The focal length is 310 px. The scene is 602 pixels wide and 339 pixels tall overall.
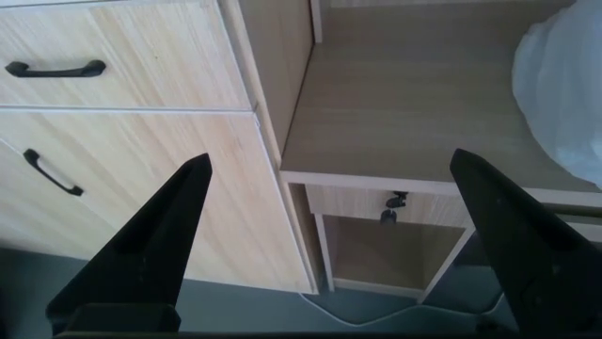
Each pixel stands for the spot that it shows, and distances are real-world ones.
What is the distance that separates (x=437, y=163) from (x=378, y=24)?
377 mm

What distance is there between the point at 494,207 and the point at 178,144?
1.327 ft

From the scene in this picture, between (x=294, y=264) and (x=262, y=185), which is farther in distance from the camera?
(x=294, y=264)

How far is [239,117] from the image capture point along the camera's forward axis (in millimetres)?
366

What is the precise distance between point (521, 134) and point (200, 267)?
800mm

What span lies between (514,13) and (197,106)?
0.647 metres

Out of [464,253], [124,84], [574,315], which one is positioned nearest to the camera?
[574,315]

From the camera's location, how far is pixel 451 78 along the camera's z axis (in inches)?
20.36

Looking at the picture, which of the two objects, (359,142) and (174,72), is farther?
(359,142)

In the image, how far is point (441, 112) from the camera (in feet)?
1.558

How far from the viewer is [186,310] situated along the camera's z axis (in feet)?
3.349

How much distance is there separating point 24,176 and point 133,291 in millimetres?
707

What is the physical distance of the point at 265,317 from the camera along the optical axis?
984 mm

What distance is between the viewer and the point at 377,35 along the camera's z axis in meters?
0.618

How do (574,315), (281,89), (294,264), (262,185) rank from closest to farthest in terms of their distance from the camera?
(574,315), (281,89), (262,185), (294,264)

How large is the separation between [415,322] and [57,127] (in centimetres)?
100.0

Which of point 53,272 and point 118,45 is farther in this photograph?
point 53,272

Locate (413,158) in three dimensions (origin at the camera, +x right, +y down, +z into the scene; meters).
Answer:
(0.158, -0.024, 0.429)

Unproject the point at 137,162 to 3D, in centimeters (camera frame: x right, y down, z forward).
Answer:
(-25.2, -2.0, 47.8)

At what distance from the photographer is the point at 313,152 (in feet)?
1.499

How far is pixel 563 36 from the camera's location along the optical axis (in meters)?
0.410

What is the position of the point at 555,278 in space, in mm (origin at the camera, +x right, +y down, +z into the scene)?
(63, 25, 75)

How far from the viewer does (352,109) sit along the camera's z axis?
1.641 feet
